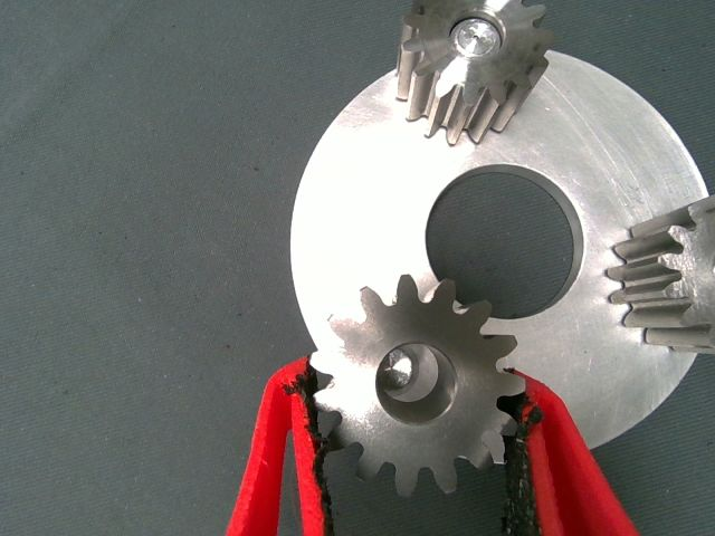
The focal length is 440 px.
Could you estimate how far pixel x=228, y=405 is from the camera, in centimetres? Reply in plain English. 13.8 centimetres, roughly.
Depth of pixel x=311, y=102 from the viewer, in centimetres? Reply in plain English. I'd estimate 15.2 centimetres.
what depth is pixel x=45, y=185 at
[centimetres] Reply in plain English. Close to 14.8 centimetres.
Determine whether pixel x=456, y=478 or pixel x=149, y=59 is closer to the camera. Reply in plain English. That's pixel x=456, y=478.
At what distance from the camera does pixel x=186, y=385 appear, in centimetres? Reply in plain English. Roughly 13.9 centimetres from the viewpoint.
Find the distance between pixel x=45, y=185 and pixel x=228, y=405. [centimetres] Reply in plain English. That's roughly 9.9 centimetres.
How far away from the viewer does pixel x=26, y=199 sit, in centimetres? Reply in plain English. Pixel x=26, y=199 sits about 14.7 centimetres away.
